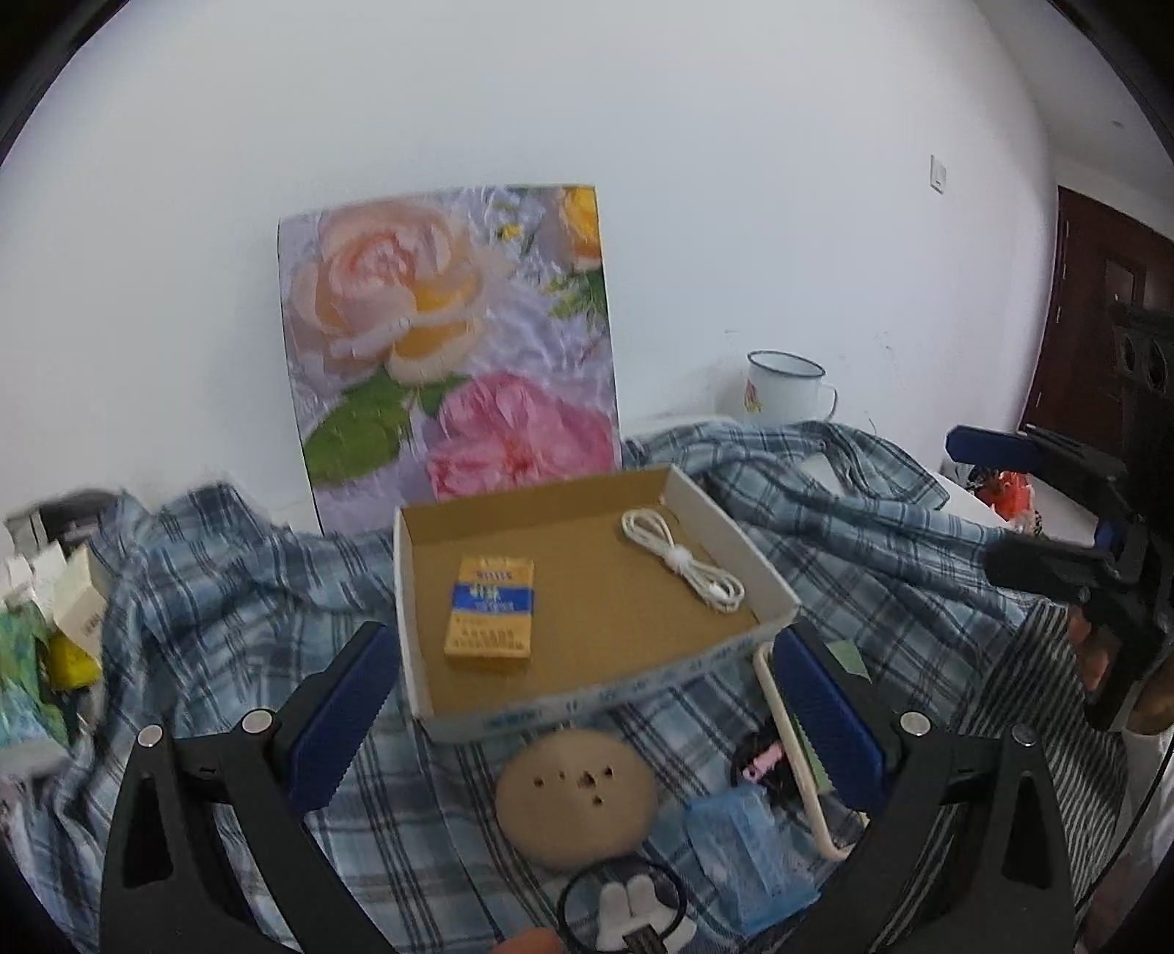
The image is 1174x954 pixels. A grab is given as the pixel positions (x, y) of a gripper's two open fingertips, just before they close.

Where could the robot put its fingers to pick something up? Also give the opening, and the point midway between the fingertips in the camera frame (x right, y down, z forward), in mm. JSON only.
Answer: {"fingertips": [[649, 576], [694, 550]], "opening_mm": 49, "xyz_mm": [68, 53, 347]}

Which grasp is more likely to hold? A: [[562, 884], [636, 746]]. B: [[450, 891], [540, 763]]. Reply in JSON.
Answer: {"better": "A", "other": "finger_hits_object"}

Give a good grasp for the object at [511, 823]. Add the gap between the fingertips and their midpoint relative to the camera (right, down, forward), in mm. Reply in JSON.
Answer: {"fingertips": [[497, 842], [666, 796]], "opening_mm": 90, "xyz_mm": [-1, 164, 184]}

